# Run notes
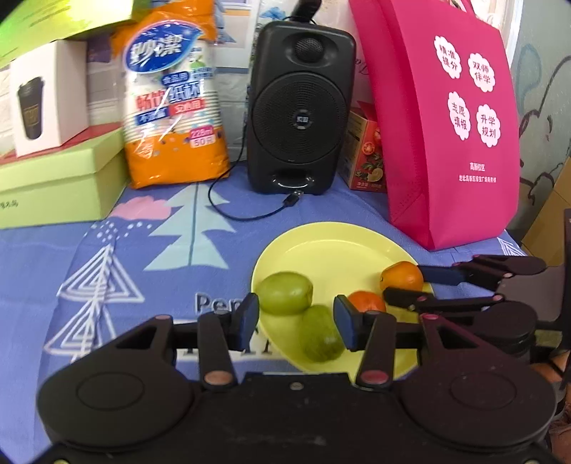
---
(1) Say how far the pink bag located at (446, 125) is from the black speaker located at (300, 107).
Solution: 19.1 centimeters
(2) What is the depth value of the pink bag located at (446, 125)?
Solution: 28.4 centimeters or so.
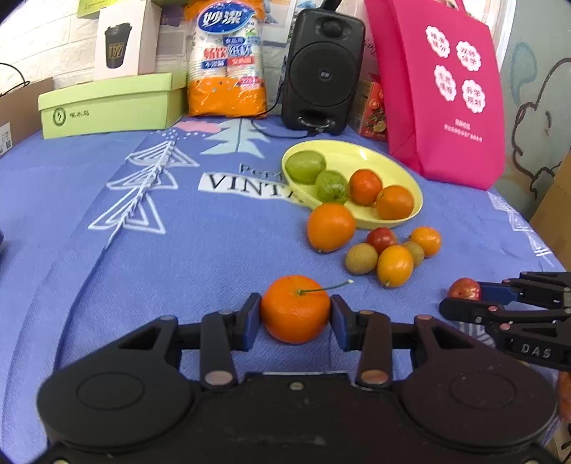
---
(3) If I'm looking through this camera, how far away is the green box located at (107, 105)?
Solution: Estimated at 31.3 centimeters.
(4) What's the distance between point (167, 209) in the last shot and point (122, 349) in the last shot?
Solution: That's roughly 18.9 centimeters.
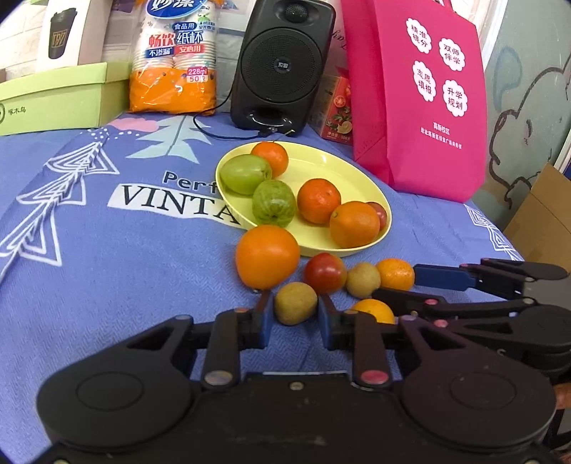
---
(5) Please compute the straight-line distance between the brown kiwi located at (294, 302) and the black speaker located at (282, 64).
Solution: approx 33.4 centimeters
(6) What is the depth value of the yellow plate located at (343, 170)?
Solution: That's 32.7 centimeters.
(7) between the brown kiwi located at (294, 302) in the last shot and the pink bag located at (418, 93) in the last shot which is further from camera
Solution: I think the pink bag.
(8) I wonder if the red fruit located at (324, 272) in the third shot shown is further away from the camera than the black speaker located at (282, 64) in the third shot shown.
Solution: no
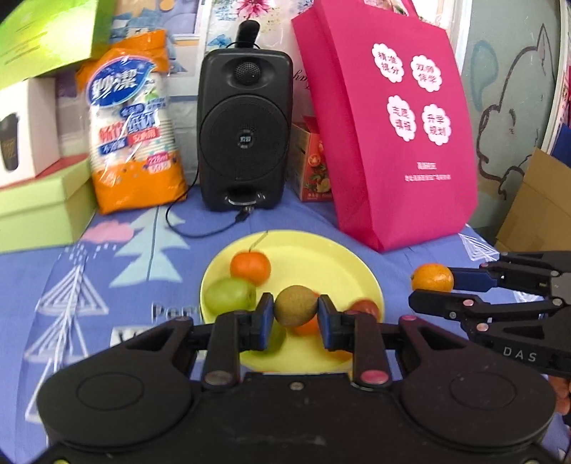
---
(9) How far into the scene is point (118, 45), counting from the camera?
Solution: Close to 26.2 centimeters.
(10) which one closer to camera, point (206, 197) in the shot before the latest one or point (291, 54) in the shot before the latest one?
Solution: Point (206, 197) in the shot before the latest one is nearer.
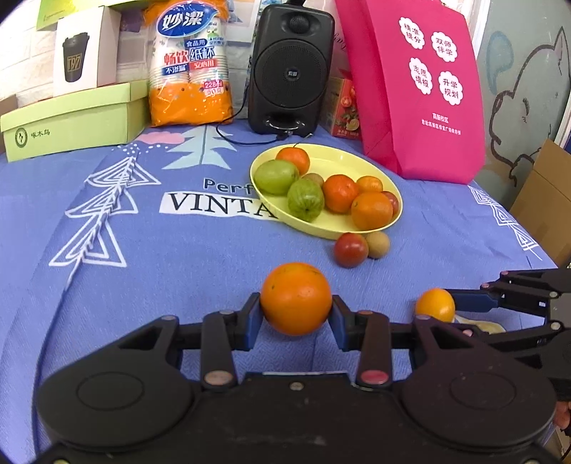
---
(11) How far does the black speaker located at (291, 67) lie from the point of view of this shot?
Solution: Looks like 35.8 centimeters.
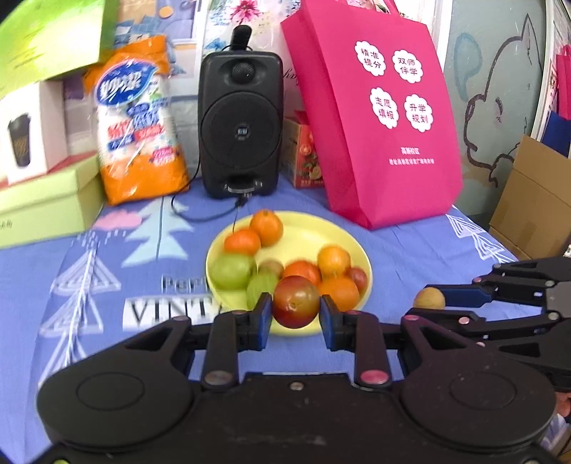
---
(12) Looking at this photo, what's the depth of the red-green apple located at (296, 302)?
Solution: Roughly 14.2 centimeters from the viewpoint.
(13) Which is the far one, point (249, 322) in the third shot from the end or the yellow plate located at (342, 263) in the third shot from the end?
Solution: The yellow plate located at (342, 263) in the third shot from the end lies farther out.
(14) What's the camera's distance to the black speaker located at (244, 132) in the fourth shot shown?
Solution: The black speaker located at (244, 132) in the fourth shot shown sits about 32.2 centimeters away.
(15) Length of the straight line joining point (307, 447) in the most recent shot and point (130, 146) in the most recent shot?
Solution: approx 42.8 centimeters
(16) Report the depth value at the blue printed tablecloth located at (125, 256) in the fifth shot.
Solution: 18.2 centimeters, roughly.
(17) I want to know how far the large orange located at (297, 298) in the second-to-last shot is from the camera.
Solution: The large orange located at (297, 298) in the second-to-last shot sits about 12.7 centimeters away.
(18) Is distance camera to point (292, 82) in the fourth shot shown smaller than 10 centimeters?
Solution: no
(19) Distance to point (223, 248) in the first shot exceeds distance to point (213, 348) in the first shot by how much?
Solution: The gap is 20.0 centimeters.
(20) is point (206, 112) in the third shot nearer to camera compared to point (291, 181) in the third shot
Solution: no
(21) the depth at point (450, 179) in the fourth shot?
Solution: About 39.8 centimeters.
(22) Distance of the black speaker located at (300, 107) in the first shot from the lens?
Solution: 29.1 centimeters or so.
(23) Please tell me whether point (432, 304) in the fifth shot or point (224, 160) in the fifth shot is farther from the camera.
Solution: Probably point (224, 160) in the fifth shot.
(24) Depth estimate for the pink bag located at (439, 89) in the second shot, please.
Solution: I'd say 37.0 centimeters.
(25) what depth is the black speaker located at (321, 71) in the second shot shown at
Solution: About 38.3 centimeters.
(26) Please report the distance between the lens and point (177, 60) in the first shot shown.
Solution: Roughly 26.0 centimeters from the viewpoint.
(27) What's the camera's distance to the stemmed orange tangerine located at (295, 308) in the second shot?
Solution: I'd say 13.0 centimeters.
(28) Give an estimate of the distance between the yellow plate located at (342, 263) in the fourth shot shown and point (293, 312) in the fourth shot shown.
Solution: It's about 18.2 centimeters.
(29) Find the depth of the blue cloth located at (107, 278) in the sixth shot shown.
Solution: Around 24.8 centimeters.
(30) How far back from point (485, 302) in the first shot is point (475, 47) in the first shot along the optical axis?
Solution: The gap is 13.5 centimeters.
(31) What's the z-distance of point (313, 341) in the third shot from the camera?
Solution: The depth is 15.0 centimeters.
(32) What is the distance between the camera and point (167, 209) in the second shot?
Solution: Somewhere near 22.8 centimeters.
